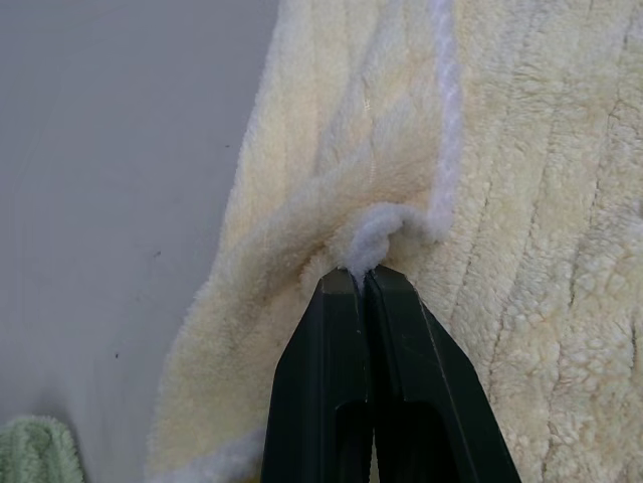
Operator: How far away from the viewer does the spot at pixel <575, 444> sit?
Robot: Around 74mm.
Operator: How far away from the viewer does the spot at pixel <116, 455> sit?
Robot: 141mm or so.
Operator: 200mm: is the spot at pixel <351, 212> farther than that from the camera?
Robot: no
